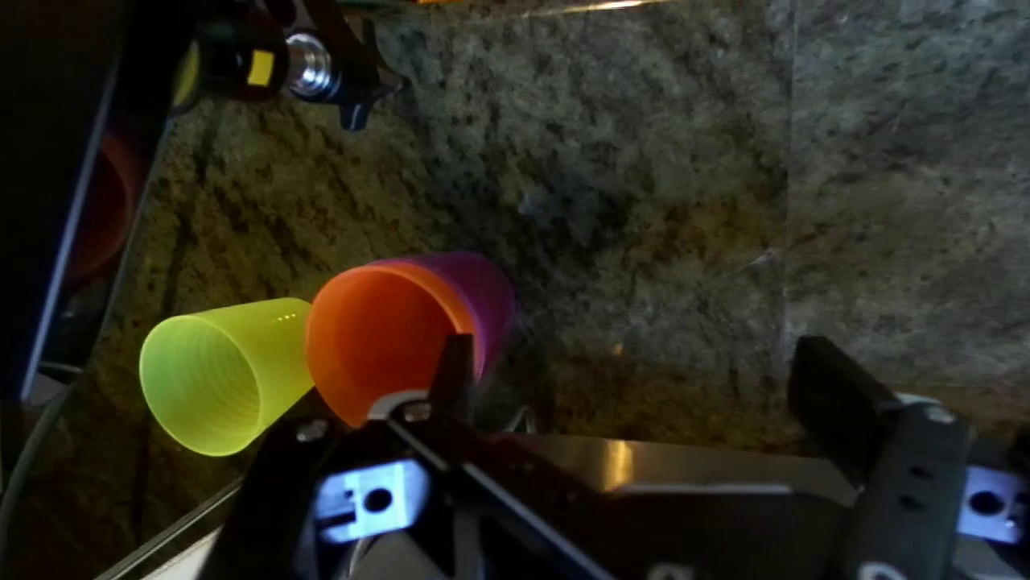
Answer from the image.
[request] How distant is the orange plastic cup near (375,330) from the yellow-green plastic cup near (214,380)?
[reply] 12.5 cm
